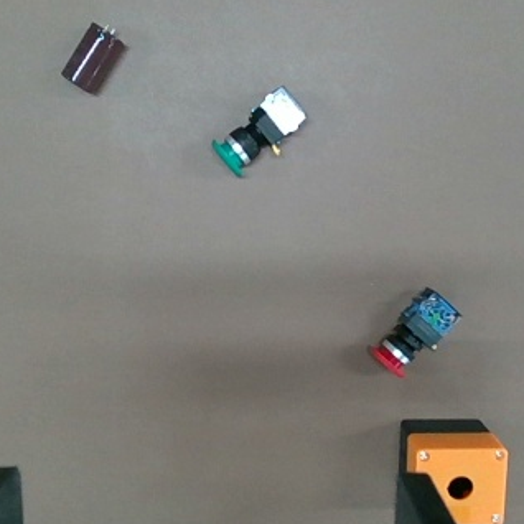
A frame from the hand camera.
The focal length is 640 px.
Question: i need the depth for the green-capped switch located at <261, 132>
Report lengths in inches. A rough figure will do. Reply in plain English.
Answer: The distance between the lens and the green-capped switch located at <261, 132> is 21in.

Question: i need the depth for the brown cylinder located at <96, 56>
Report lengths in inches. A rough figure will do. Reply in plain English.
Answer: The distance between the lens and the brown cylinder located at <96, 56> is 21in.

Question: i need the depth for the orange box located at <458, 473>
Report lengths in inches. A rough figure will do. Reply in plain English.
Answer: The distance between the lens and the orange box located at <458, 473> is 21in.

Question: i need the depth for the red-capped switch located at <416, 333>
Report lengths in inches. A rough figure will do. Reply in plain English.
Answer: The distance between the lens and the red-capped switch located at <416, 333> is 22in.

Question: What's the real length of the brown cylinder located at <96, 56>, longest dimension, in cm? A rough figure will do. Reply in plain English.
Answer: End to end, the brown cylinder located at <96, 56> spans about 5cm.

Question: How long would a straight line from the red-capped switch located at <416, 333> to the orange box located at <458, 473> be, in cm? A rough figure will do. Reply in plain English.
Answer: A straight line from the red-capped switch located at <416, 333> to the orange box located at <458, 473> would be 12cm long.

